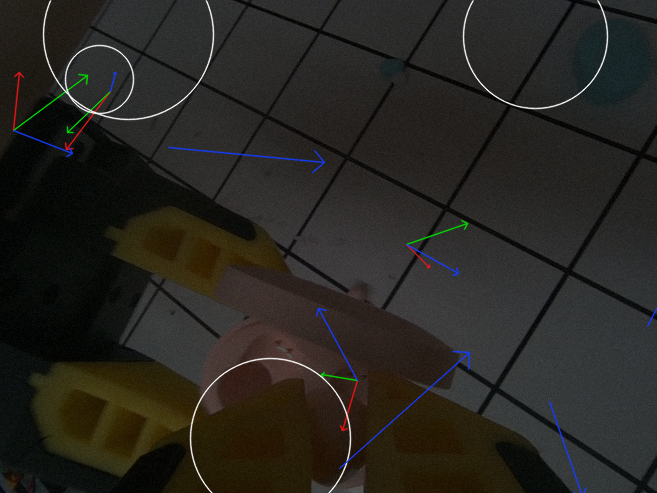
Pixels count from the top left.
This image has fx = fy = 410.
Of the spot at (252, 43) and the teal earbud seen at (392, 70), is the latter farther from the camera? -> no
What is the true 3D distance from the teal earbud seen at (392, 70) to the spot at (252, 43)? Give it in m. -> Estimated: 0.165m.
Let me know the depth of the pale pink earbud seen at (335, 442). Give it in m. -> It's roughly 0.076m from the lens.
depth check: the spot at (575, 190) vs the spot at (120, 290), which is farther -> The spot at (575, 190) lies farther out.
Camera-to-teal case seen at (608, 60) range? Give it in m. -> That's 0.289m.
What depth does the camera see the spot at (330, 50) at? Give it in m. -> That's 0.393m.
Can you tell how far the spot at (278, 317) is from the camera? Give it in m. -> I'd say 0.086m.
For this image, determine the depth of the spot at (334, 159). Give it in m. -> It's roughly 0.368m from the lens.
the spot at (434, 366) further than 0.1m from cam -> no
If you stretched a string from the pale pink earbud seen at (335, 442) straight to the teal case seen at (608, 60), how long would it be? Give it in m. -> Approximately 0.340m.
